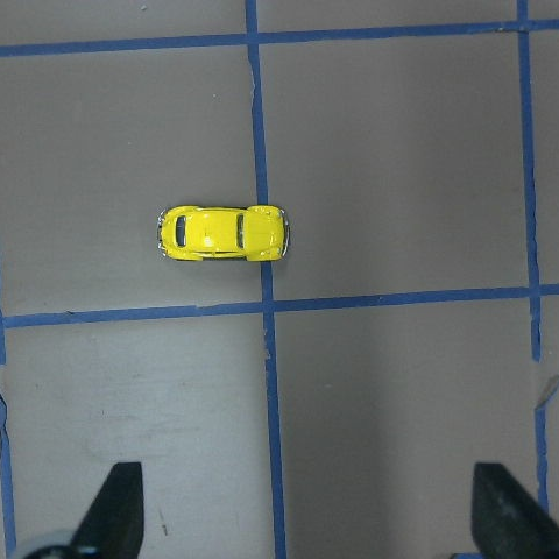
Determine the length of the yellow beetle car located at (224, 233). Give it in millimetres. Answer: 111 millimetres
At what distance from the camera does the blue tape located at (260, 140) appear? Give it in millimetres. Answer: 479 millimetres
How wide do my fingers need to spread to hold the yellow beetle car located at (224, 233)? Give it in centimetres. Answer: 4.2 centimetres
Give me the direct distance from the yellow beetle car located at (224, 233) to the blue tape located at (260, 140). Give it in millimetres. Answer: 96 millimetres
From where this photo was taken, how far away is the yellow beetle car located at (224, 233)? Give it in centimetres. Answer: 44.8 centimetres
